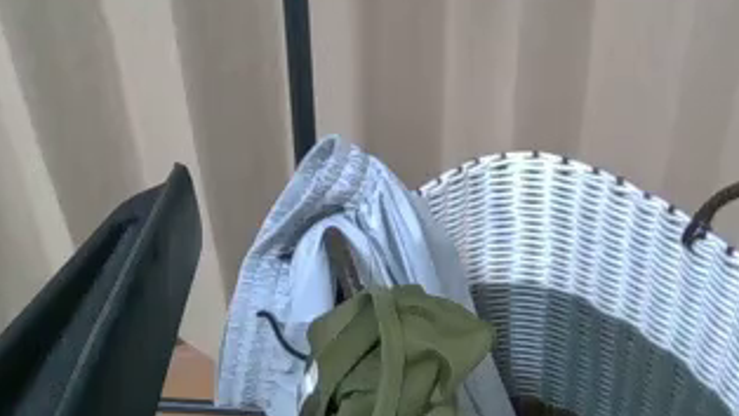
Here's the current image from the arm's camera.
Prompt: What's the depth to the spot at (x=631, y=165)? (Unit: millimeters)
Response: Somewhere near 965 millimeters.

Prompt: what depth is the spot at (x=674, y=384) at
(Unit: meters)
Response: Close to 0.705 meters.

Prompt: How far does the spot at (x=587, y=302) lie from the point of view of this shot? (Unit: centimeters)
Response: 80.5 centimeters from the camera.

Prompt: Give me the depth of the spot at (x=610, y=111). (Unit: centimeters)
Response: 94.2 centimeters.

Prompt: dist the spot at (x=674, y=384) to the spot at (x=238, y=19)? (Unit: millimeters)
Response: They're about 632 millimeters apart.

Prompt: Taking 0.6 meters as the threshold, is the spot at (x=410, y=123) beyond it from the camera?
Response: yes

